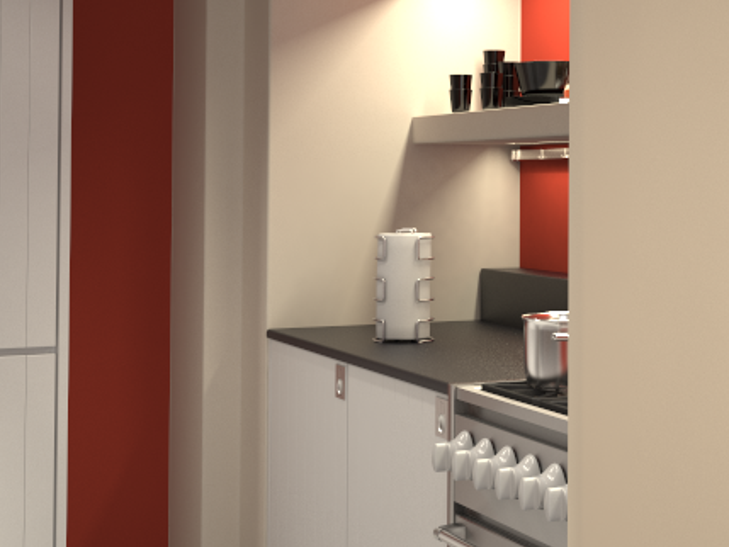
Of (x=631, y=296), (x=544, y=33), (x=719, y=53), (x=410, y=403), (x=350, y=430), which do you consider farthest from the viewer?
(x=544, y=33)

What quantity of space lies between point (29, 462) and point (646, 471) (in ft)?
13.5

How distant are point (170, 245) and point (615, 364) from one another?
4869mm

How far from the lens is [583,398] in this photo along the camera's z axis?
344 millimetres

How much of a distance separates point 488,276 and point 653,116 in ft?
14.5

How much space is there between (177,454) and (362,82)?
1.39 metres

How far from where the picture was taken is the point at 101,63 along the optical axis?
5030 millimetres

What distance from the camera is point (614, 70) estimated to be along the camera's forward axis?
1.07ft

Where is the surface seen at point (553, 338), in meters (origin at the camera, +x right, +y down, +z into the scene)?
(0.38, 0.13, 3.07)

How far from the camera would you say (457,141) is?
4420mm

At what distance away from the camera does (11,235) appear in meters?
4.25

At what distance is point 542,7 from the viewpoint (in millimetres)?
4624

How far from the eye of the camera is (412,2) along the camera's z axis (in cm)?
464

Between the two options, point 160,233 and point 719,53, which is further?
point 160,233

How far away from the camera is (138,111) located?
508 centimetres

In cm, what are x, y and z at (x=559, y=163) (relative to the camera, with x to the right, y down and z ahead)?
(59, -33, 454)

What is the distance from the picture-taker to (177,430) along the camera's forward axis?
16.7 feet

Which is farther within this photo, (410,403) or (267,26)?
(267,26)

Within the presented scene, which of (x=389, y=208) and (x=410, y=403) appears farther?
(x=389, y=208)

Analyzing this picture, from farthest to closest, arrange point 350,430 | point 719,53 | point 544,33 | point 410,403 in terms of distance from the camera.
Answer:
point 544,33 → point 350,430 → point 410,403 → point 719,53

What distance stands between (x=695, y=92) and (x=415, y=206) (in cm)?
439

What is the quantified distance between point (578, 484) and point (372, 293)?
431 cm

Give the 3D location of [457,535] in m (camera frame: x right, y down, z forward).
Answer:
(0.20, 0.55, 3.20)
